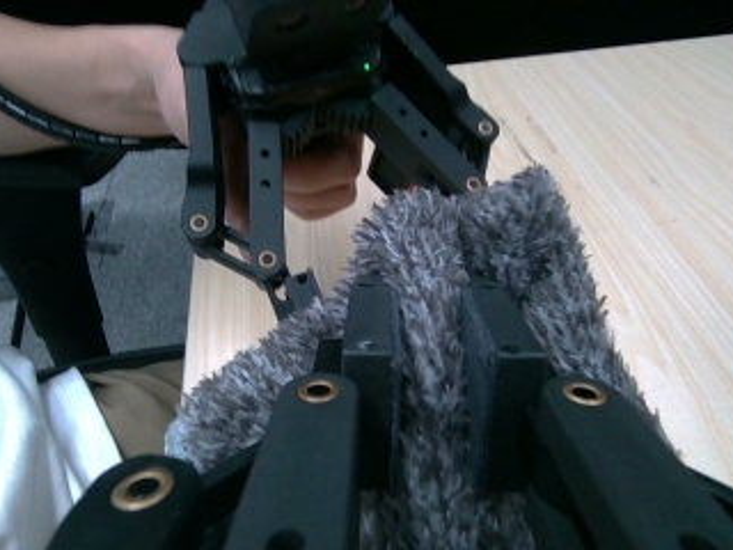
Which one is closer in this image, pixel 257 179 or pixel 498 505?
pixel 498 505

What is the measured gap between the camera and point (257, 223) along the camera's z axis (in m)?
0.150

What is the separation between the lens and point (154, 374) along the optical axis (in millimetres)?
383

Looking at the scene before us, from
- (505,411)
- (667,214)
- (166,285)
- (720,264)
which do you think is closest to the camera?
(505,411)

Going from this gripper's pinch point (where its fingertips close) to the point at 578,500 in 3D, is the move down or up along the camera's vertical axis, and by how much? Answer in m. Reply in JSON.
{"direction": "down", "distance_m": 0.017}

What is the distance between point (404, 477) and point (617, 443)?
3.9cm

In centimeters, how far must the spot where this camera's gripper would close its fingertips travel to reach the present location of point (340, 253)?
22.7

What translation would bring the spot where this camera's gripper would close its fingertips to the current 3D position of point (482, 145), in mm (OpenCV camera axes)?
(30, -54, 60)

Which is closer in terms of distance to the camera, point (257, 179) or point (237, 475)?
point (237, 475)

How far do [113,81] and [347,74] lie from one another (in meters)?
0.160

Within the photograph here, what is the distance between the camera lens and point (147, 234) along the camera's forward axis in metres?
1.379

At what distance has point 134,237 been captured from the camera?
4.502 feet

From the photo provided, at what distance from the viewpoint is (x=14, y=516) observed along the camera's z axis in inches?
10.08

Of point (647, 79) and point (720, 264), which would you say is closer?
point (720, 264)

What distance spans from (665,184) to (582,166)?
0.200ft

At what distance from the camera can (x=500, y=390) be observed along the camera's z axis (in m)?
0.075

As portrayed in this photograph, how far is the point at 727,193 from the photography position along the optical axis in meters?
0.363

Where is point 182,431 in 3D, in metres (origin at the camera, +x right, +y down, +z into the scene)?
(-0.035, 0.029, 0.093)

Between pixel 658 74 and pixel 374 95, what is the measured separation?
45.2cm

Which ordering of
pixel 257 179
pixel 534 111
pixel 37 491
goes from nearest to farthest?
pixel 257 179 < pixel 37 491 < pixel 534 111

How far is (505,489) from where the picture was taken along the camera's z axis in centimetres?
8.1

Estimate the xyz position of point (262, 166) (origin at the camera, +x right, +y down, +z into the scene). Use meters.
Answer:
(-0.033, -0.034, 0.156)

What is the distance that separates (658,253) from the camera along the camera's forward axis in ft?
1.063

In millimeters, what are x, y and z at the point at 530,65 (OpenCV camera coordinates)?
(170, -218, 513)

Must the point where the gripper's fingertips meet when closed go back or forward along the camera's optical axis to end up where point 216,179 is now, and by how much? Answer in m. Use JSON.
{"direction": "forward", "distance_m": 0.040}

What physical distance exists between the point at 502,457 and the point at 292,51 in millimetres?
136

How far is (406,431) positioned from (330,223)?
280mm
